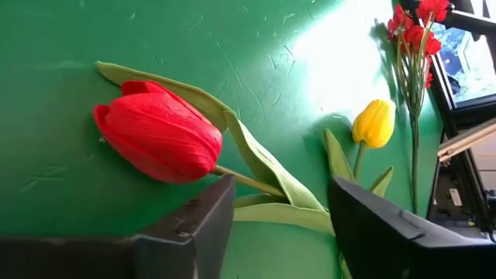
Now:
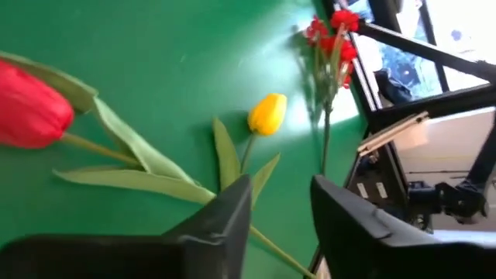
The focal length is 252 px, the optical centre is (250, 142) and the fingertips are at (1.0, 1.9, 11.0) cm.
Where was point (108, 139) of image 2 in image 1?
[242, 162]
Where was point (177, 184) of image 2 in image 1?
[315, 215]
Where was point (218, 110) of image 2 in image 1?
[323, 118]
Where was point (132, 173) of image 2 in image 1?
[278, 207]
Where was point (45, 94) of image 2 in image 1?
[201, 120]
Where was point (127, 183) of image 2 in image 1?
[273, 217]
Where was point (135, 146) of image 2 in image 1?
[278, 173]
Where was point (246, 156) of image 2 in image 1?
[357, 172]
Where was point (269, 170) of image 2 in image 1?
[383, 188]
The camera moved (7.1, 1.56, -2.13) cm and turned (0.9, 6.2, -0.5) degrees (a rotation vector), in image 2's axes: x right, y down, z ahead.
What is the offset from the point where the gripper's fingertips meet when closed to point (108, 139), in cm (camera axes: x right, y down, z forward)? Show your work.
Match in image 1: (242, 162)
Lens distortion: small
Without the rotation = (242, 162) rotated by (-0.9, -6.2, 0.5) degrees = (214, 166)
Parallax in x = 214 − 108 = 106 px
Pixels from centre = 214 − 250 = -36 px
Depth = (focal length × move right − pixels from centre × move ahead) ÷ parallax = (252 × 7.1 − (-36) × (-2.13)) ÷ 106 = (1789.2 − 76.68) ÷ 106 = 1712.52 ÷ 106 = 16.2 cm
Right of the camera = (x − centre x) × depth ÷ focal length = (108 − 250) × 16.2 ÷ 252 = -9.1 cm
Down from the camera = (y − centre y) × depth ÷ focal length = (139 − 142) × 16.2 ÷ 252 = -0.2 cm
Offset = (right, down, depth) − fingertips = (-9.1, -0.2, 16.2) − (1.0, 1.9, 11.0) = (-10.1, -2.1, 5.2) cm
Is that point where the fingertips would close? no
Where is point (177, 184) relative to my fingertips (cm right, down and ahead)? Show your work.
Match in image 1: (315, 215)
Lens distortion: small
Without the rotation = (315, 215) rotated by (-0.9, -6.2, 0.5) degrees = (286, 218)
Parallax in x = 286 − 177 = 109 px
Pixels from centre = 286 − 250 = 36 px
Depth = (focal length × move right − pixels from centre × move ahead) ÷ parallax = (252 × 7.1 − 36 × (-2.13)) ÷ 109 = (1789.2 − (-76.68)) ÷ 109 = 1865.88 ÷ 109 = 17.1 cm
Right of the camera = (x − centre x) × depth ÷ focal length = (177 − 250) × 17.1 ÷ 252 = -5.0 cm
Down from the camera = (y − centre y) × depth ÷ focal length = (184 − 142) × 17.1 ÷ 252 = 2.9 cm
Offset = (right, down, depth) − fingertips = (-5.0, 2.9, 17.1) − (1.0, 1.9, 11.0) = (-6.0, 1.0, 6.1) cm
Is that point where the fingertips would close? no
